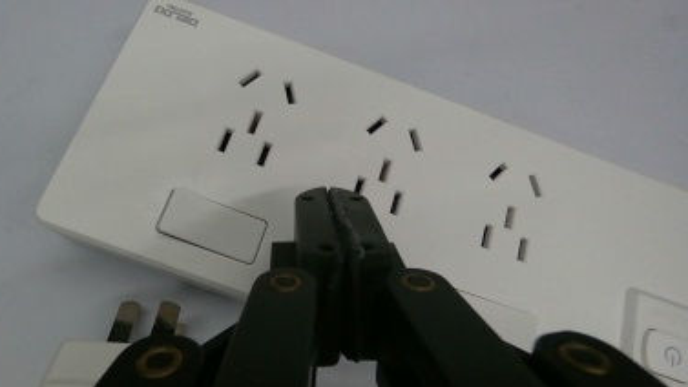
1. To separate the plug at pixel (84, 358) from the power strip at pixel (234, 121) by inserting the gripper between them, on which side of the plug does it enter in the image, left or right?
right
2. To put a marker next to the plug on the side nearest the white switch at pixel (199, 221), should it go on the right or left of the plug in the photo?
right
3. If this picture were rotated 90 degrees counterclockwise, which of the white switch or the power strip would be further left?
the power strip
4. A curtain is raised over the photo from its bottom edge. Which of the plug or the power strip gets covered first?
the plug
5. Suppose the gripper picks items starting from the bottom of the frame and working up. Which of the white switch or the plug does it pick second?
the white switch
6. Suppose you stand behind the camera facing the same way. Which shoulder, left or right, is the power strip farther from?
right
